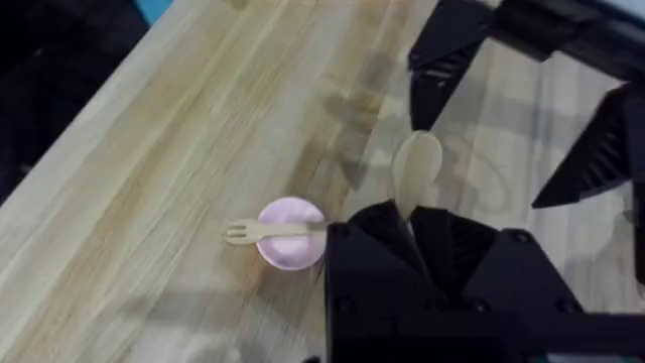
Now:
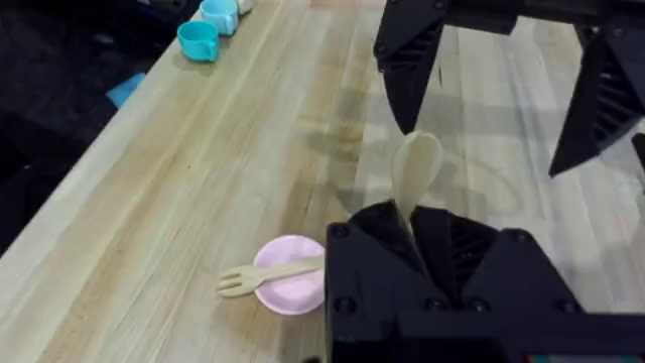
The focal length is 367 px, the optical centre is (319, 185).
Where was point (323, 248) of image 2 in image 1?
[322, 215]
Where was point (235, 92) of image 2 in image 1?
[264, 34]
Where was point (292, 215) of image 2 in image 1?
[300, 177]
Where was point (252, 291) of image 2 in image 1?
[254, 243]
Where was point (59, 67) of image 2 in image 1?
out of view
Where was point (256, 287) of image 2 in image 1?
[258, 240]
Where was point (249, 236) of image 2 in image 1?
[258, 190]
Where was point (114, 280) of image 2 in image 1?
[133, 210]
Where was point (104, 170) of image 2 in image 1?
[128, 98]
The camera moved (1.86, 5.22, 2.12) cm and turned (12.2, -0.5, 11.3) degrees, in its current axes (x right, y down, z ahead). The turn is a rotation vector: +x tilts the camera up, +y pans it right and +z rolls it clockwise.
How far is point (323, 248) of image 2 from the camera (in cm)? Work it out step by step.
Match in image 1: (322, 215)
Lens distortion: small
Without the rotation = (322, 215) rotated by (-12.2, 0.5, -11.3) degrees = (339, 294)
Disparity in y = 294 − 248 = 46 px
Pixels from centre = 294 − 185 = 109 px
Depth = (focal length × move down − pixels from centre × move ahead) / disparity = (367 × 5.22 − 109 × 2.12) / 46 = (1915.74 − 231.08) / 46 = 1684.66 / 46 = 36.6 cm
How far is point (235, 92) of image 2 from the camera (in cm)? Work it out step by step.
Match in image 1: (264, 34)
Lens distortion: small
Without the rotation = (264, 34) rotated by (-12.2, 0.5, -11.3) degrees = (251, 131)
Disparity in y = 131 − 92 = 39 px
Pixels from centre = 131 − 185 = -54 px
Depth = (focal length × move down − pixels from centre × move ahead) / disparity = (367 × 5.22 − (-54) × 2.12) / 39 = (1915.74 − (-114.48)) / 39 = 2030.22 / 39 = 52.1 cm
